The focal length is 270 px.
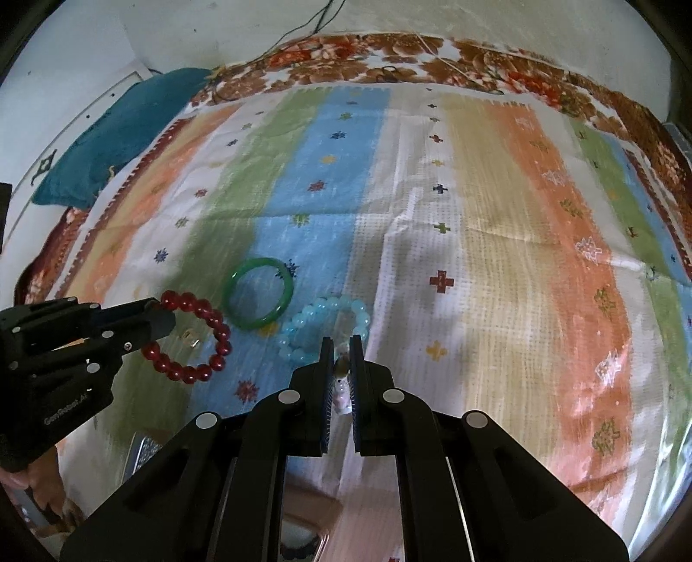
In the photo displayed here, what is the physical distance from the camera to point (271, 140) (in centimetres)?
37.1

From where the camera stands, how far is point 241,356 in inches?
8.23

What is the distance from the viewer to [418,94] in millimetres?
405

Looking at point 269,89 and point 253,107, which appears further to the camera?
point 269,89

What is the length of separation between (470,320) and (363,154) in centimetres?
24.4

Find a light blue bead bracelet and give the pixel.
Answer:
(325, 324)

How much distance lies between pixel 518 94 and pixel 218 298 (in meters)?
0.687

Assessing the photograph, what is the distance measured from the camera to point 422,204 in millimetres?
256

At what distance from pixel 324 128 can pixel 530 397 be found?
0.431 metres

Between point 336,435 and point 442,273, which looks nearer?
point 336,435

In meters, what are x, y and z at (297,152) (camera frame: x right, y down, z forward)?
(-0.067, -0.184, 0.342)

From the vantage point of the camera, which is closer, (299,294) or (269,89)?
(299,294)

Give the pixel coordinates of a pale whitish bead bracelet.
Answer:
(341,389)

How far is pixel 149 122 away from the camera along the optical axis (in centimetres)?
50.0

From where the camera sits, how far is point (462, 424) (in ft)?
0.209

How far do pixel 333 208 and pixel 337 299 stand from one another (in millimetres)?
106

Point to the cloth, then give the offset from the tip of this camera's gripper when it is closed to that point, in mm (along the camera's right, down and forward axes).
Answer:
[497,259], offset (136, -58, 84)

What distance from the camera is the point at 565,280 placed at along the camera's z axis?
0.633ft

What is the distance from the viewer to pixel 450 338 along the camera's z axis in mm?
189

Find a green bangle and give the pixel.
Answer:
(259, 292)

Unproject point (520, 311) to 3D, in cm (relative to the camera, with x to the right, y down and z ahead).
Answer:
(14.7, 2.4, 18.8)

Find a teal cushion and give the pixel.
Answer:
(116, 134)
